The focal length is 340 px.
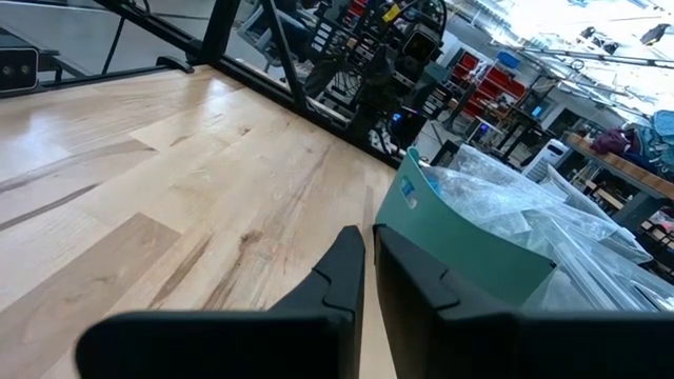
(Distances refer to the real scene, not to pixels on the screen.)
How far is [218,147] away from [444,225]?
12.25 inches

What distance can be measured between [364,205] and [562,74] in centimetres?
546.1

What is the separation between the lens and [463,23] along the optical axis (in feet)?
15.699

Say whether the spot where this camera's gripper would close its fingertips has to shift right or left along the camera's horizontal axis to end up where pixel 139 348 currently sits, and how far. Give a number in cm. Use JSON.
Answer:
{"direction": "left", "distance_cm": 3.0}

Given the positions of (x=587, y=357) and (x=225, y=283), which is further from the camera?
(x=225, y=283)

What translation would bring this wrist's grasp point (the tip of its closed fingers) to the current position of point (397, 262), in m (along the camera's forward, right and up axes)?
(-0.029, 0.004, 0.001)

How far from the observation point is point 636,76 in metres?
4.422

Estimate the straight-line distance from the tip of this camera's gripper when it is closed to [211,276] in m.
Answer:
0.221

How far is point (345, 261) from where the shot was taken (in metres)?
0.079

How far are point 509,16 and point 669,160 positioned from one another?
4.099m

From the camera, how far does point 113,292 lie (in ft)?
0.774

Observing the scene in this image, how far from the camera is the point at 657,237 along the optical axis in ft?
5.961

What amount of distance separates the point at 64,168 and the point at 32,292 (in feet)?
0.440

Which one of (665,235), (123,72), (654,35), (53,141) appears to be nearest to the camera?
(53,141)

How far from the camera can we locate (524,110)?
4.958m

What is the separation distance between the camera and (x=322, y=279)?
70 millimetres

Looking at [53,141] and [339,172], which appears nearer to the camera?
[53,141]

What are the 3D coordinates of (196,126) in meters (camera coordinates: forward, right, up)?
(0.488, -0.199, 0.085)

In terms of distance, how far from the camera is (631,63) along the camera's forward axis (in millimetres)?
4395

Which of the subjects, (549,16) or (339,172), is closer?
(339,172)

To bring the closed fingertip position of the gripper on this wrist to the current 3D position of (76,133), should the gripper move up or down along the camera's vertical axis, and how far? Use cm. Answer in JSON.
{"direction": "up", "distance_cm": 7.4}

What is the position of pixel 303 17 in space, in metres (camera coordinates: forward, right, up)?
(2.483, -0.229, 1.237)

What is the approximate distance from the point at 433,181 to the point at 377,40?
281 mm

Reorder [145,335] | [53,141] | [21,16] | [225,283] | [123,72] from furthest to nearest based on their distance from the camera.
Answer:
[21,16]
[123,72]
[53,141]
[225,283]
[145,335]

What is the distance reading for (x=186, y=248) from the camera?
0.983 feet

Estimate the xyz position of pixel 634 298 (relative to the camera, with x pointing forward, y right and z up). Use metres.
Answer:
(0.256, 0.227, -0.085)

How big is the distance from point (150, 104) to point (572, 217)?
56.9 centimetres
